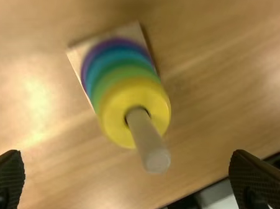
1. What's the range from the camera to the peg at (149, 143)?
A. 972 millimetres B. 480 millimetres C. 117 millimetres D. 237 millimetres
C.
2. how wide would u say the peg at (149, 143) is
13 millimetres.
